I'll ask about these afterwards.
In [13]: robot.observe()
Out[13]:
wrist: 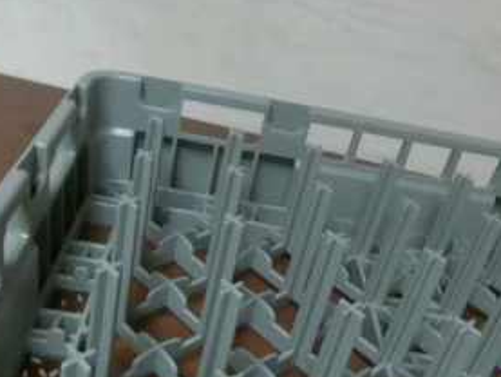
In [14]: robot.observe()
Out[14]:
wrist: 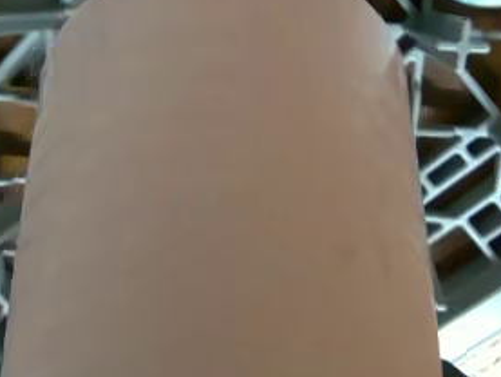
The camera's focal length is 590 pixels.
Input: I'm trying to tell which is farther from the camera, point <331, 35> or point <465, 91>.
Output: Point <465, 91>.
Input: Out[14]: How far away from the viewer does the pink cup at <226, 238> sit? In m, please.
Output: It's about 0.070 metres away.
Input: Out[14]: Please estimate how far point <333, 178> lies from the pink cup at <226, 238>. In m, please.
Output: Best guess: 0.017 metres.
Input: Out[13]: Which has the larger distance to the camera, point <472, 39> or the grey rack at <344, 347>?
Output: Point <472, 39>, it's more distant.
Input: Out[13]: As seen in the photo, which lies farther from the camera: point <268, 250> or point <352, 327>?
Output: Point <268, 250> is further away.
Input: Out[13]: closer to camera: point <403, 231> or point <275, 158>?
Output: That would be point <403, 231>.
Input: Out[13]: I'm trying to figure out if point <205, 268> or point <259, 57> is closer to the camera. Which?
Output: point <205, 268>
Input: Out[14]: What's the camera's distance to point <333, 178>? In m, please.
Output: 0.077 metres or so.
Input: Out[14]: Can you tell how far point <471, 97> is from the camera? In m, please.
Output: Its depth is about 0.232 metres.
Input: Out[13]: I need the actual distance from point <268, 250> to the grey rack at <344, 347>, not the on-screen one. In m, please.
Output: Looks like 0.154 metres.
